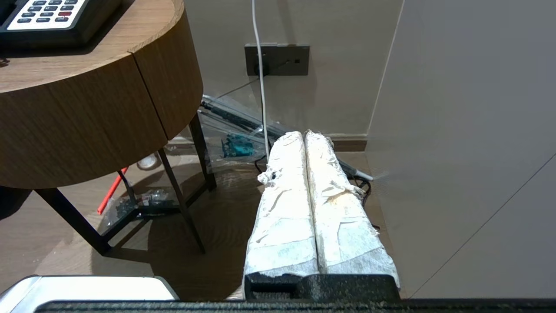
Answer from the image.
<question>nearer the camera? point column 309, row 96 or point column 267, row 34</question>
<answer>Point column 267, row 34 is the nearer one.</answer>
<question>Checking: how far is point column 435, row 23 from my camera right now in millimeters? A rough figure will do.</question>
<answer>Estimated at 511 millimetres.</answer>
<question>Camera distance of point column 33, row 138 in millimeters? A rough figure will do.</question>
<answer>Roughly 324 millimetres.</answer>
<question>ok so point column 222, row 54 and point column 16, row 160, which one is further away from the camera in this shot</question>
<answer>Point column 222, row 54 is the farther one.</answer>
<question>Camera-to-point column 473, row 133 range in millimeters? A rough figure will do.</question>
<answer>Point column 473, row 133 sits about 417 millimetres away.</answer>
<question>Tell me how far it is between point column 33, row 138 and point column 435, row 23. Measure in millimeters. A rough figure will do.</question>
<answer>About 647 millimetres, straight-line.</answer>
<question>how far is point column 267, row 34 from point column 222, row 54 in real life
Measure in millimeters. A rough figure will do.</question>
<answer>The distance is about 135 millimetres.</answer>
